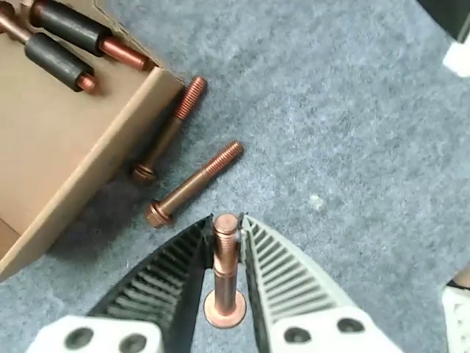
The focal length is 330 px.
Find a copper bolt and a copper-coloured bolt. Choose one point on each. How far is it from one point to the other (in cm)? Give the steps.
Copper bolt: pixel (158, 211), depth ≈ 20.7 cm
Copper-coloured bolt: pixel (142, 174), depth ≈ 20.3 cm
Difference across the image ≈ 2.5 cm
Depth difference = 20.7 - 20.3 = 0.4 cm
Straight-line distance = √(difference across the image² + depth difference²) = √(2.5² + 0.4²) = 2.5 cm
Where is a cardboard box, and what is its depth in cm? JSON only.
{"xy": [66, 140], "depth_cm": 21.4}
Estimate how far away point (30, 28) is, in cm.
20.0
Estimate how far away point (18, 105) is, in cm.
21.2
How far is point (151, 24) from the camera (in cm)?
20.2
